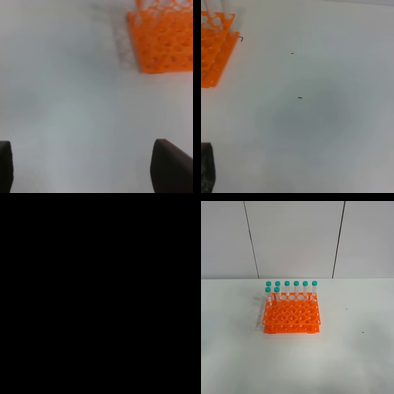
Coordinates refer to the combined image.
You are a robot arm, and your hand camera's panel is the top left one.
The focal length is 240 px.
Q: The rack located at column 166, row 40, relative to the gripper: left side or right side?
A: For the rack located at column 166, row 40, it's right.
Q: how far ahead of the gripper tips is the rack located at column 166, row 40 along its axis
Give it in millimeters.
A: About 327 mm.
